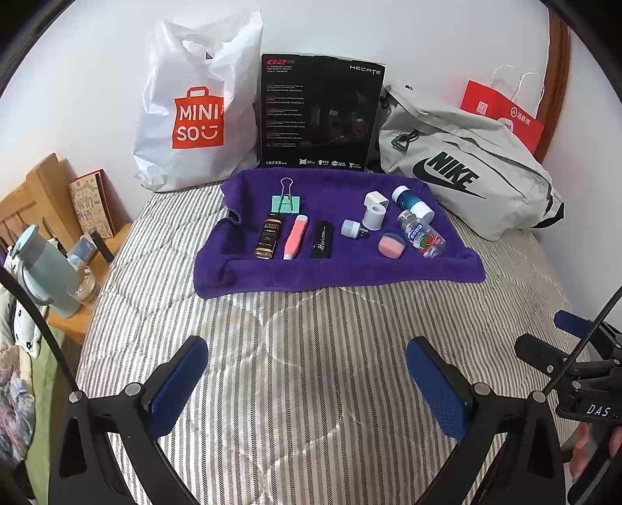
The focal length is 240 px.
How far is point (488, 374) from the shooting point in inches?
8.15

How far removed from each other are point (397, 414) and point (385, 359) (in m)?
0.06

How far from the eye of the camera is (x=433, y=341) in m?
0.24

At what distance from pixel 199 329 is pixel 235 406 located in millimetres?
92

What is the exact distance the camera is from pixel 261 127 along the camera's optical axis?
0.37 meters

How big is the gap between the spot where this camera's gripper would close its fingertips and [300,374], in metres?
0.11

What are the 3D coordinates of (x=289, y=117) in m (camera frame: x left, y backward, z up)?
(0.033, -0.360, 0.269)

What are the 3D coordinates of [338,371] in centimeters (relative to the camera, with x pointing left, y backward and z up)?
(-3.0, -21.7, -10.0)

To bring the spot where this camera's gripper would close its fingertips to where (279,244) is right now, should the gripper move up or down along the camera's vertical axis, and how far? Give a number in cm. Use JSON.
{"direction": "up", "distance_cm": 6.7}

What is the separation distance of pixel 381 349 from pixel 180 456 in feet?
0.76

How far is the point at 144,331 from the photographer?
0.22m

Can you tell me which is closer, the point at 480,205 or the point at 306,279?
the point at 306,279

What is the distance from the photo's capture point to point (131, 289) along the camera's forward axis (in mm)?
255

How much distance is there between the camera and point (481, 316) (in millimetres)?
262

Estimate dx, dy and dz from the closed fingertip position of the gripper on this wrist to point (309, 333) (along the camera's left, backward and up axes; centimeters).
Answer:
(-0.2, -11.2, -3.2)

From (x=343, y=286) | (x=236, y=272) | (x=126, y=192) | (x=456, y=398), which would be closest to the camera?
(x=456, y=398)

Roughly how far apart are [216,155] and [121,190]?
43.7 cm

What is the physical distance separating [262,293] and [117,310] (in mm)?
199

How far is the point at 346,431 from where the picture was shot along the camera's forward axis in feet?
0.59

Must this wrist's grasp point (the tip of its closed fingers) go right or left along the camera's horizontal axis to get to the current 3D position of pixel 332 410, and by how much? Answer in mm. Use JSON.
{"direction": "right", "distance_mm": 23}

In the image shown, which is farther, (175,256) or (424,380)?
(175,256)

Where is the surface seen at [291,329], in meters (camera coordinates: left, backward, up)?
(0.017, -0.243, -0.062)

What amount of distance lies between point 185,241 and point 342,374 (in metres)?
0.27

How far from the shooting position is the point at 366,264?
258 mm

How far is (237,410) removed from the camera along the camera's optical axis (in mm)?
185

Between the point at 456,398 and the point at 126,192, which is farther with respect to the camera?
the point at 126,192

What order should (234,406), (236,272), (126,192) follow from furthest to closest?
(126,192), (236,272), (234,406)
